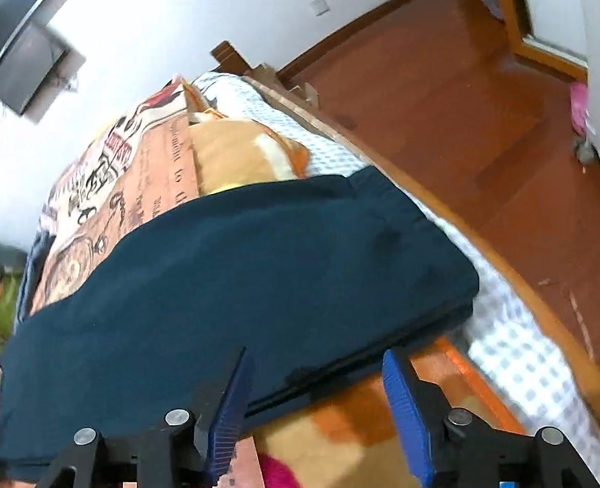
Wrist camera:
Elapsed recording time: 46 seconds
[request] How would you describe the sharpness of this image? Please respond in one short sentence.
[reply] The image is somewhat soft, with limited fine detail.
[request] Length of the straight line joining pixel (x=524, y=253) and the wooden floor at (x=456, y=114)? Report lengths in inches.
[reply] 20.1
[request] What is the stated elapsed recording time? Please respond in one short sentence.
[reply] The elapsed recording time is 46 seconds.
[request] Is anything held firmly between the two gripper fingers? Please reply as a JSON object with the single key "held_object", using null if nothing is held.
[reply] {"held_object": null}
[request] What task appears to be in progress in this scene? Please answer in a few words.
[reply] Handling or folding fabric items
